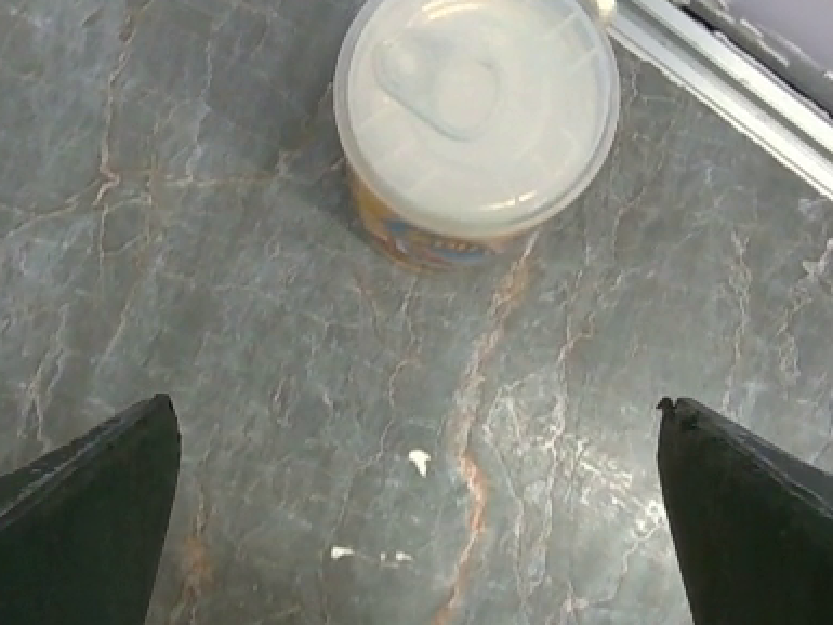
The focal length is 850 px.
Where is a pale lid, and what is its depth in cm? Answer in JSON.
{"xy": [477, 76], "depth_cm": 19.3}
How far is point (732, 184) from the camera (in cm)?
34.2
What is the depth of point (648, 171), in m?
0.340
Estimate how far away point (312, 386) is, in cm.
33.2
